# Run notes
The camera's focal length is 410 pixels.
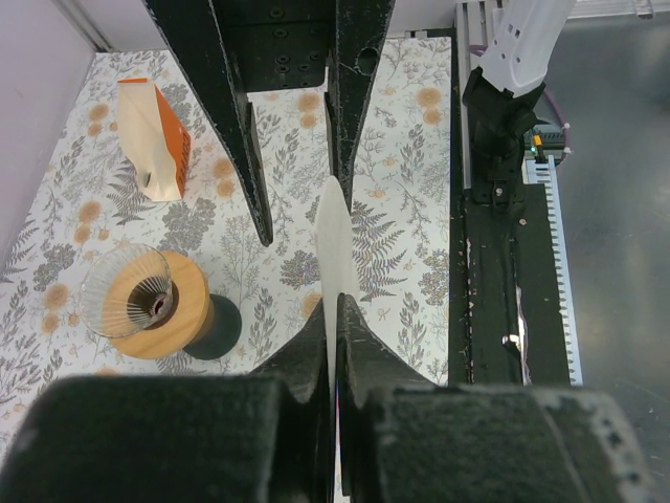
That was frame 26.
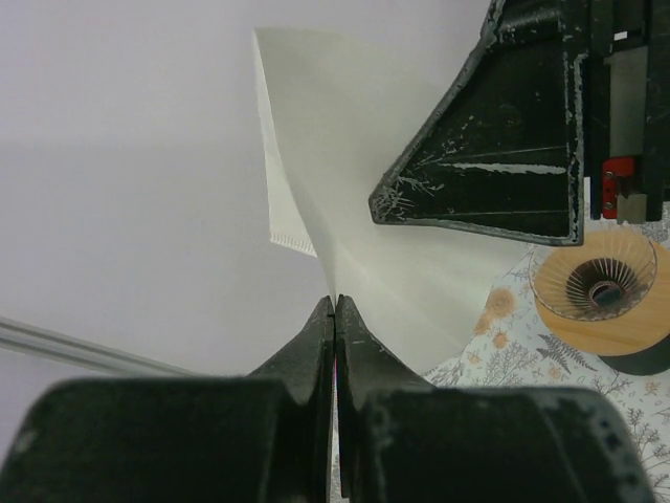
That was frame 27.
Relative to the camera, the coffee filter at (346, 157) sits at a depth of 7 inches.
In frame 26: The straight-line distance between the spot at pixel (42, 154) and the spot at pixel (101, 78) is 8 inches.
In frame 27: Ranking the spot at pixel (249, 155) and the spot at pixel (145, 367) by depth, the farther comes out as the spot at pixel (145, 367).
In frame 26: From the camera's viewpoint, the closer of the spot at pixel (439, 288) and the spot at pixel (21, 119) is the spot at pixel (439, 288).
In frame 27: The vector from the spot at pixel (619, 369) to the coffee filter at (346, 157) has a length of 18 inches.
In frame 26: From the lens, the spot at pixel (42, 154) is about 29 inches away.
